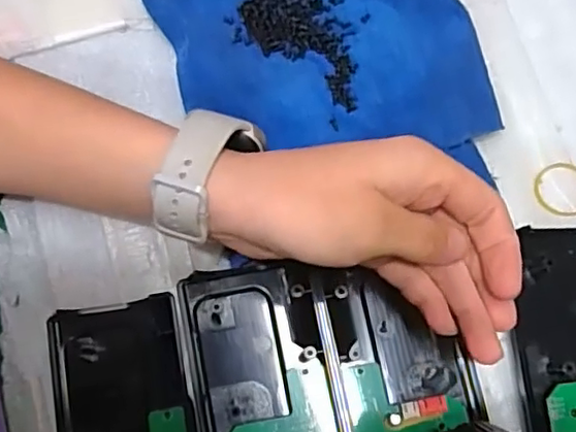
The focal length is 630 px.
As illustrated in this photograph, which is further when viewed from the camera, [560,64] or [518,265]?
[560,64]

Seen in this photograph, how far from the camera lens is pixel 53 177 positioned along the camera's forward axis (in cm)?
28.5

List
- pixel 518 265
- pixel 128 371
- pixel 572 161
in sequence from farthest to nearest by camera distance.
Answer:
pixel 572 161, pixel 128 371, pixel 518 265

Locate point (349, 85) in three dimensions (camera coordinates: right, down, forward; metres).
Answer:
(0.033, -0.072, 0.353)

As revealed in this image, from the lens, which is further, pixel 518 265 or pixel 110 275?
pixel 110 275

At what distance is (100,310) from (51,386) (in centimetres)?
4.7

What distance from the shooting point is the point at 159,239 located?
12.94 inches

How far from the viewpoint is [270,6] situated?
363 millimetres

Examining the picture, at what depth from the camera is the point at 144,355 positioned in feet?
1.03

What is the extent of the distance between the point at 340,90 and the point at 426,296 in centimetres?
12.8

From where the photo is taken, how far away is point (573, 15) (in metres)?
0.37

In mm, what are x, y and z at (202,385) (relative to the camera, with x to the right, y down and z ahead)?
(-43, 85, 313)

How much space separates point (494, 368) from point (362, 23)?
20.0 cm

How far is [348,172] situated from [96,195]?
120 mm

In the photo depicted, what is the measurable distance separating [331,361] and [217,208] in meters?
0.10

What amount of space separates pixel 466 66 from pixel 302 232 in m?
0.16

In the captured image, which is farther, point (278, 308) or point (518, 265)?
point (278, 308)

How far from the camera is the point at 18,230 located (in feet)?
1.10

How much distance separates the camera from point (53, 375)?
1.013 feet

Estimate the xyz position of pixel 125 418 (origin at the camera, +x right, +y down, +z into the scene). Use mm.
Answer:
(-81, 101, 308)

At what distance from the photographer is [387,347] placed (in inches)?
12.59

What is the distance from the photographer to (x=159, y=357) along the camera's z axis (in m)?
0.31

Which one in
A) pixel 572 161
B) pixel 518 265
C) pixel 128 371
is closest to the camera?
pixel 518 265
